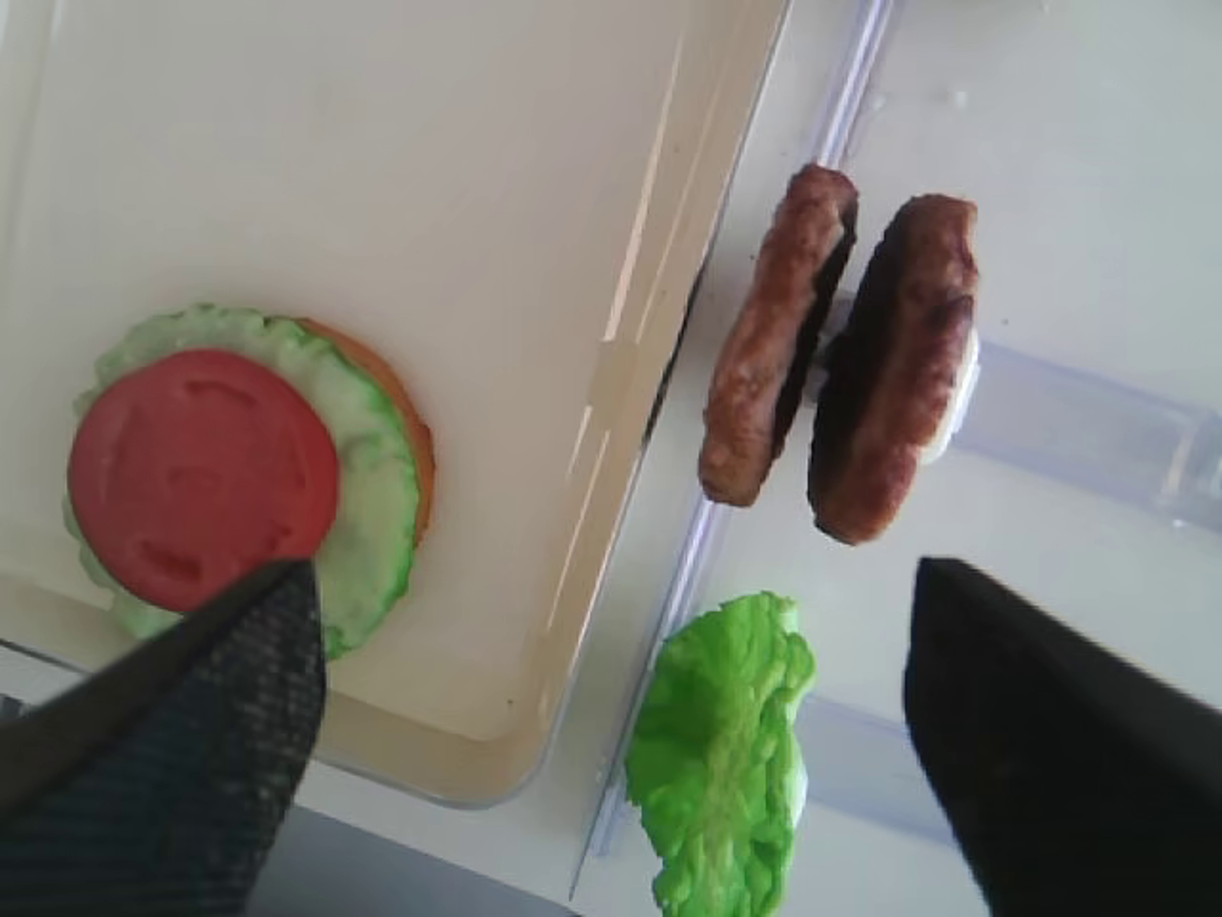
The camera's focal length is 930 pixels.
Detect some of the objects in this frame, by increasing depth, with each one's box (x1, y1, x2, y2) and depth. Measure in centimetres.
brown burger patty: [808, 195, 978, 544]; 20.3 cm
brown burger patty: [699, 164, 857, 506]; 20.6 cm
green lettuce leaf: [626, 592, 815, 917]; 28.3 cm
red tomato slice: [69, 350, 340, 611]; 28.7 cm
beige plastic tray: [0, 0, 783, 804]; 29.5 cm
brown burger patty: [296, 319, 435, 544]; 29.9 cm

